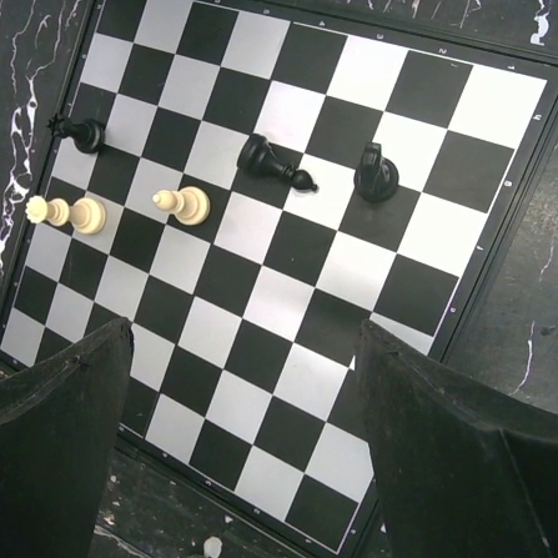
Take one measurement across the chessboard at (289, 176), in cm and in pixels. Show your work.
Real size ≈ 30.5 cm
Edges: (198, 483), (339, 11)
Apparent size = √((339 − 198)² + (483 − 11)²) = 493 px
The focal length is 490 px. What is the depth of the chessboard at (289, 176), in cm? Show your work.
Depth = focal length × real size ÷ apparent size = 490 × 30.5 ÷ 493 = 30.3 cm
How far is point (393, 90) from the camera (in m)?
0.27
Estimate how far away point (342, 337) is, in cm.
28.4
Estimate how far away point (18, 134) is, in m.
0.40
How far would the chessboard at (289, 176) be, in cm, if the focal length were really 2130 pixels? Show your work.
Depth = focal length × real size ÷ apparent size = 2130 × 30.5 ÷ 493 = 131.8 cm
